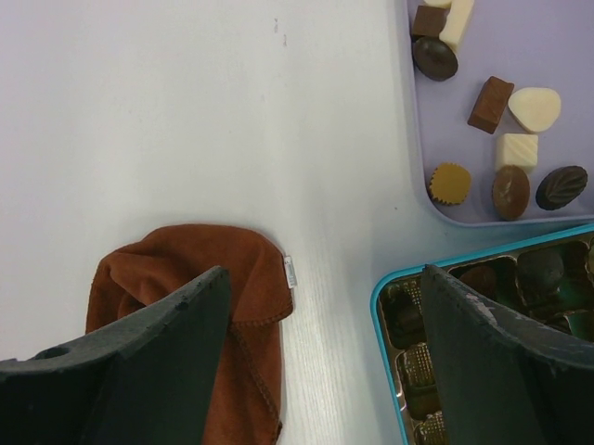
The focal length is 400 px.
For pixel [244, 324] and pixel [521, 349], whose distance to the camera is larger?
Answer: Pixel [244, 324], I'd say.
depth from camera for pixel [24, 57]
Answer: The camera is 0.380 m from pixel [24, 57].
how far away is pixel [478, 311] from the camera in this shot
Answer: 0.094 m.
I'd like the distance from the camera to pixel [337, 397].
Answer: 0.291 m.
